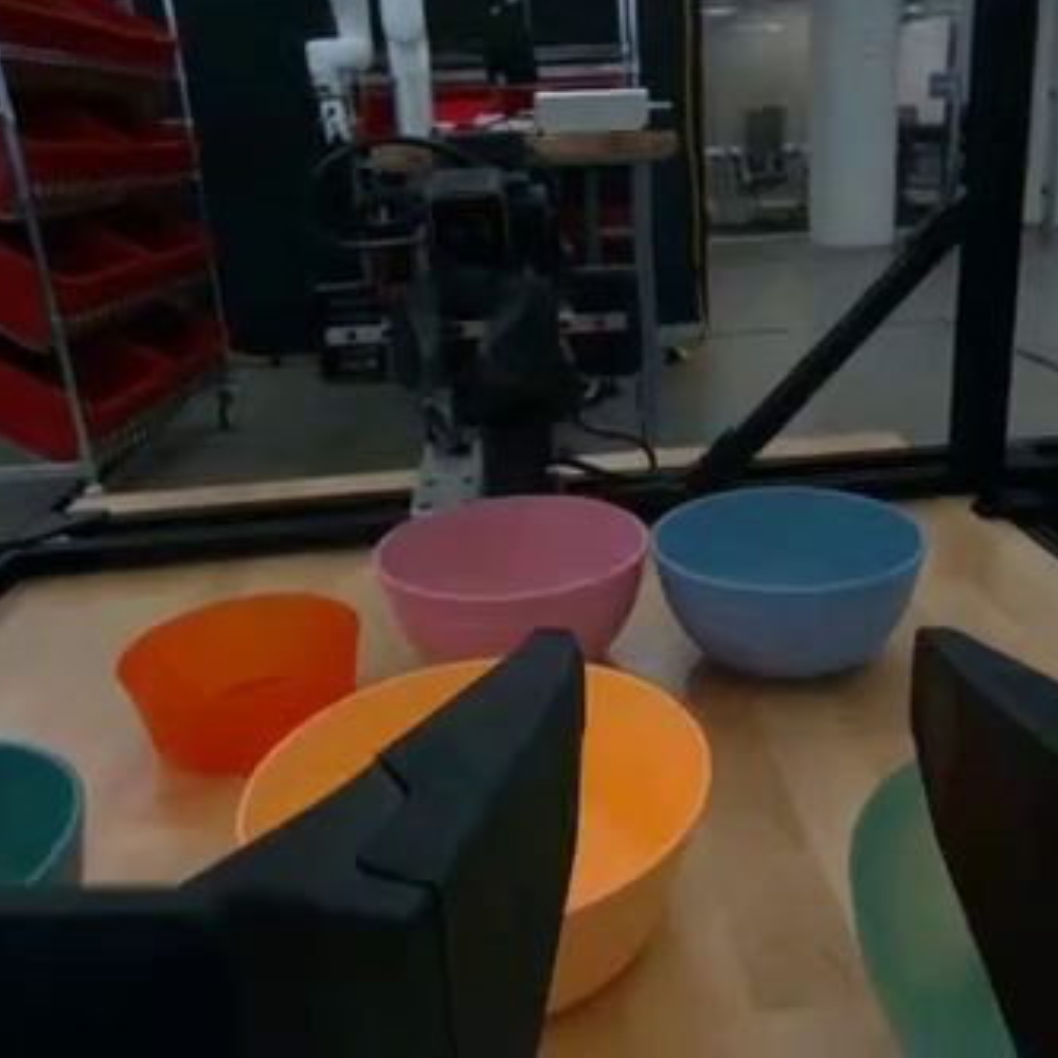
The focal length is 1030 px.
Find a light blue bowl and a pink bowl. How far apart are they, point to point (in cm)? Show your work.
Light blue bowl: pixel (792, 563), depth ≈ 64.9 cm
Pink bowl: pixel (503, 567), depth ≈ 63.6 cm
Gap across the image ≈ 18.0 cm
Depth gap = 64.9 - 63.6 = 1.3 cm
Straight-line distance = sqrt(gap across the image^2 + depth gap^2) = sqrt(18.0^2 + 1.3^2) = 18.0 cm
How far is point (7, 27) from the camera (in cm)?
244.8
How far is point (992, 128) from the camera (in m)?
0.70
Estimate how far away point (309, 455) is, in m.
3.02
